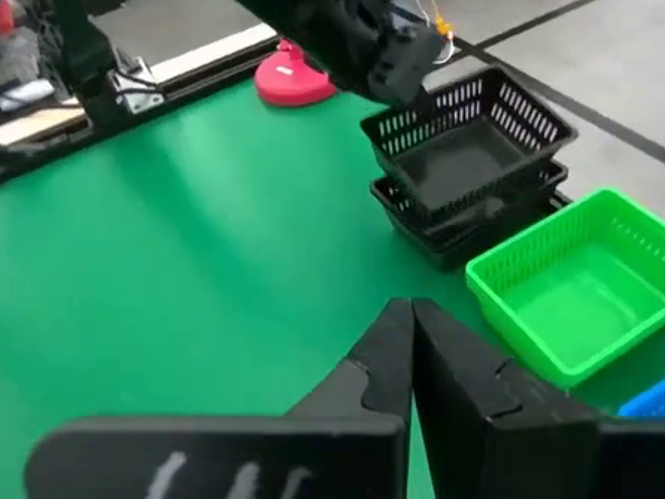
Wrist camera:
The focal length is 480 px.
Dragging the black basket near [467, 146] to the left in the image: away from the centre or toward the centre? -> toward the centre
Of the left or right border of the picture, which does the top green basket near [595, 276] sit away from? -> left
